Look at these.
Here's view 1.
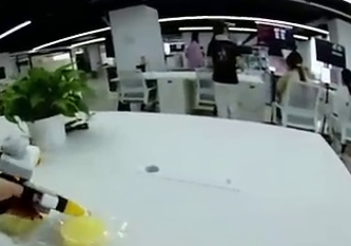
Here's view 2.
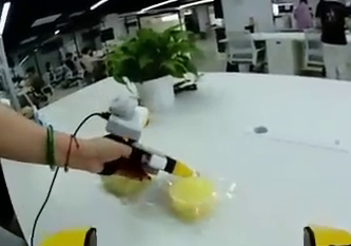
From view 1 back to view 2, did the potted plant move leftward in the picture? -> no
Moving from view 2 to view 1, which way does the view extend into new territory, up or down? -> up
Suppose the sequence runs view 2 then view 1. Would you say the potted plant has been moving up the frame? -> no
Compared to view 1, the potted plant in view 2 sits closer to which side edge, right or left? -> right
